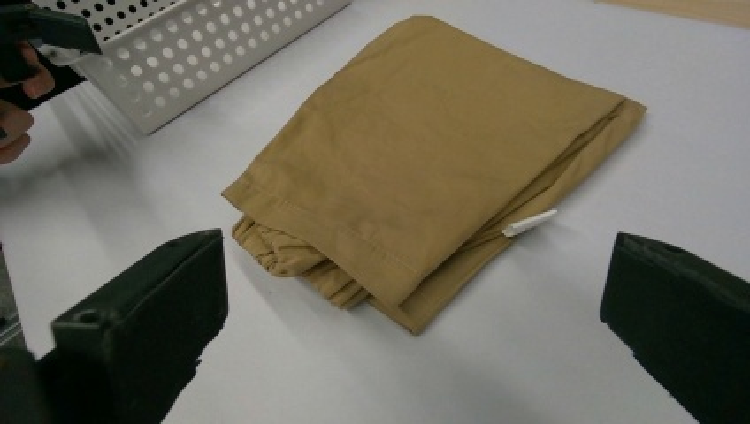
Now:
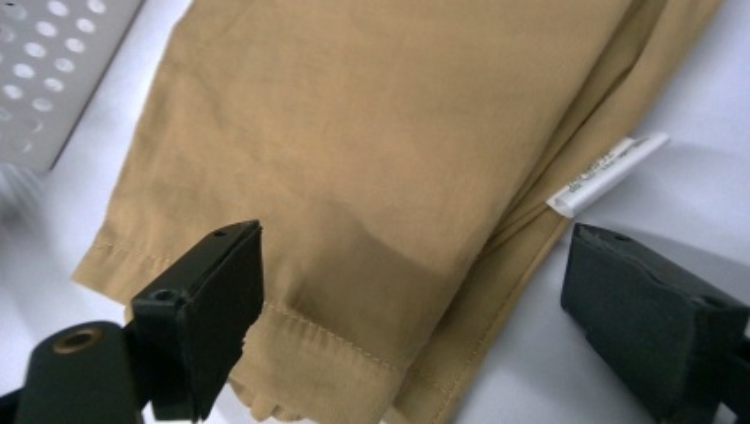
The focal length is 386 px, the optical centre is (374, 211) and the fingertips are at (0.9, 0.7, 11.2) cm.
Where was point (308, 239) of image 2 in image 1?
[380, 213]
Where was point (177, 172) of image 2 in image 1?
[300, 160]
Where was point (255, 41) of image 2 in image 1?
[364, 112]
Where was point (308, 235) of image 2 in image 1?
[380, 212]
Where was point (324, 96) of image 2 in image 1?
[400, 152]
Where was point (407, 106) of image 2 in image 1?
[446, 170]
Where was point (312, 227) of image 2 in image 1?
[381, 209]
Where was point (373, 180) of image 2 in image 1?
[421, 196]
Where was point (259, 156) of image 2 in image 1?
[353, 169]
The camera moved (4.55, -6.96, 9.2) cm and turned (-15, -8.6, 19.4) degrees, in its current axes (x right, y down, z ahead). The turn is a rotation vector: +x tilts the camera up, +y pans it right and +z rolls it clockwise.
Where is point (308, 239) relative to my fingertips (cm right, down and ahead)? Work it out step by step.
In image 1: (380, 213)
Lens distortion: small
With the camera's turn undone = (380, 213) rotated by (15, 8.6, -19.4) degrees = (422, 98)
Parallax in y = 98 − 239 = -141 px
Pixels from centre = 98 − 211 = -113 px
Depth = (focal length × move down − pixels from centre × move ahead) / parallax = (386 × (-6.96) − (-113) × 9.2) / (-141) = (-2686.56 − (-1039.6)) / (-141) = -1646.96 / (-141) = 11.7 cm
Right of the camera = (x − centre x) × depth / focal length = (308 − 374) × 11.7 / 386 = -2.0 cm
Down from the camera = (y − centre y) × depth / focal length = (239 − 211) × 11.7 / 386 = 0.8 cm
Offset = (right, down, depth) − fingertips = (-2.0, 0.8, 11.7) − (0.9, 0.7, 11.2) = (-2.9, 0.1, 0.5) cm
Is that point where the fingertips would close? maybe
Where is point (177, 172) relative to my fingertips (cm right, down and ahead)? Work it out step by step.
In image 1: (300, 160)
Lens distortion: small
With the camera's turn undone = (300, 160) rotated by (15, 8.6, -19.4) degrees = (325, 75)
Parallax in x = 325 − 177 = 148 px
Pixels from centre = 325 − 374 = -49 px
Depth = (focal length × move right − pixels from centre × move ahead) / parallax = (386 × 4.55 − (-49) × 9.2) / 148 = (1756.3 − (-450.8)) / 148 = 2207.1 / 148 = 14.9 cm
Right of the camera = (x − centre x) × depth / focal length = (177 − 374) × 14.9 / 386 = -7.6 cm
Down from the camera = (y − centre y) × depth / focal length = (172 − 211) × 14.9 / 386 = -1.5 cm
Offset = (right, down, depth) − fingertips = (-7.6, -1.5, 14.9) − (0.9, 0.7, 11.2) = (-8.5, -2.2, 3.7) cm
Is that point where the fingertips would close? no
